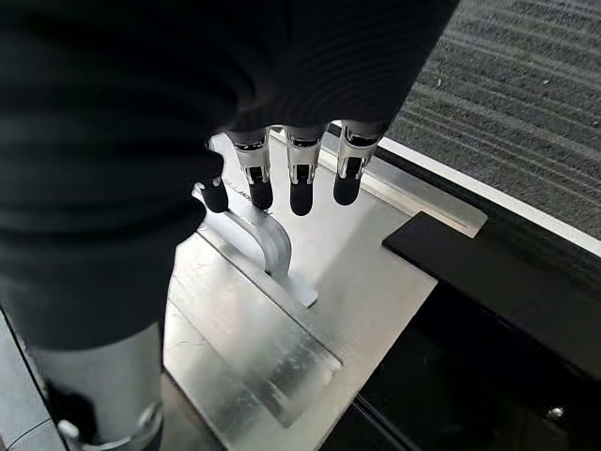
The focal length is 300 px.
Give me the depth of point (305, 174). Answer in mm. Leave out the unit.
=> 165
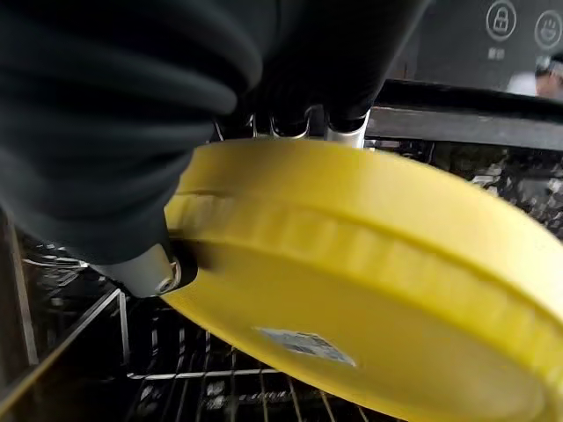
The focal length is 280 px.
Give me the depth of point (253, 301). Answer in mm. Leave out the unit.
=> 129
